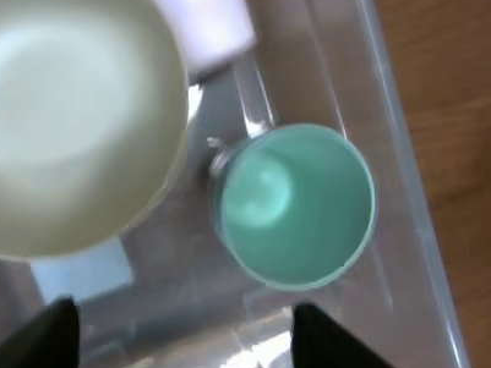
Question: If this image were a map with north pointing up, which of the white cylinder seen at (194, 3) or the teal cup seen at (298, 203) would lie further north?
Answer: The white cylinder

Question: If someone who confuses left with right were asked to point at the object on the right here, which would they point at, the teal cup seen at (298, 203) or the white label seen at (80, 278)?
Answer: The white label

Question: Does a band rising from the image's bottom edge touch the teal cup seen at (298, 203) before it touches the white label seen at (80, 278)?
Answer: No

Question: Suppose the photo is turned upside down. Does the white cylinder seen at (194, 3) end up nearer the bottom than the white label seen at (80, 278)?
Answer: Yes

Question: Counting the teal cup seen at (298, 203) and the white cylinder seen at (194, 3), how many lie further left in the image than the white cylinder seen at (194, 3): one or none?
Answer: None

